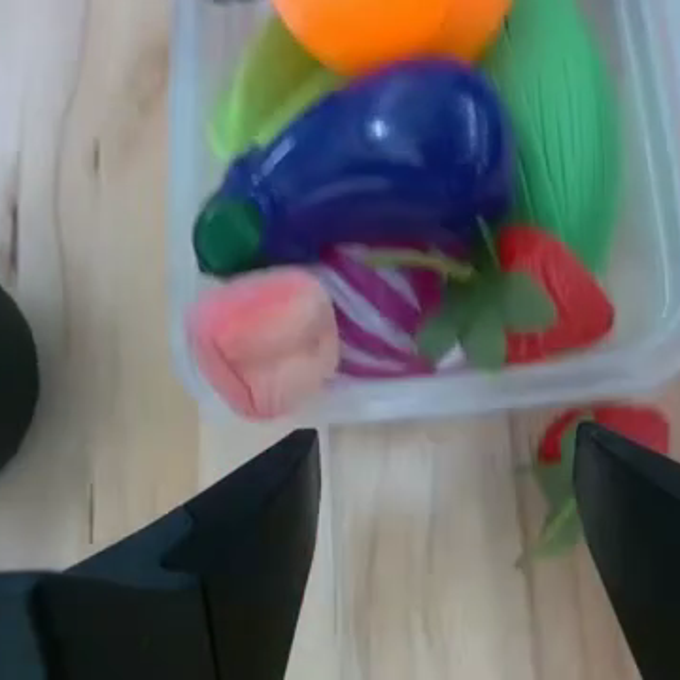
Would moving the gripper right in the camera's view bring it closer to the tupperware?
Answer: yes
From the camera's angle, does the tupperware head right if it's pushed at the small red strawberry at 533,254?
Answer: no
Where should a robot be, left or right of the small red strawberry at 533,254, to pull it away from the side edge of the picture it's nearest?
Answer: left
